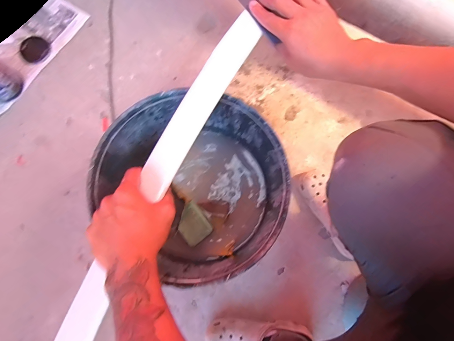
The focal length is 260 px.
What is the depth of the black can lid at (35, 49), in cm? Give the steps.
Opposite edges: (19, 49), (51, 49)
Real size ~ 9.9 cm
Apparent size = 51 - 19 = 32 px
Distance = focal length * real size / apparent size = 260 * 9.9 / 32 = 80.4 cm
